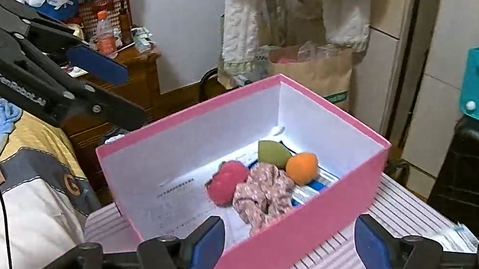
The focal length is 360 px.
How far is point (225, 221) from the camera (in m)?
0.445
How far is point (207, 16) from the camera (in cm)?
163.5
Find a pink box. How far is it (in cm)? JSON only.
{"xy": [175, 145], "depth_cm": 45.8}
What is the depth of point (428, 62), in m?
1.121
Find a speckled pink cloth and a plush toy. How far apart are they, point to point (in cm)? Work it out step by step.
Speckled pink cloth: pixel (263, 199), depth: about 43.5 cm
Plush toy: pixel (231, 173), depth: about 44.9 cm
Gap across the image: about 5.2 cm
Depth gap = 44.9 - 43.5 = 1.4 cm
Straight-line distance = sqrt(gap across the image^2 + depth gap^2) = sqrt(5.2^2 + 1.4^2) = 5.4 cm
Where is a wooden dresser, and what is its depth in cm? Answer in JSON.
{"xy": [85, 130], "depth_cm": 115.7}
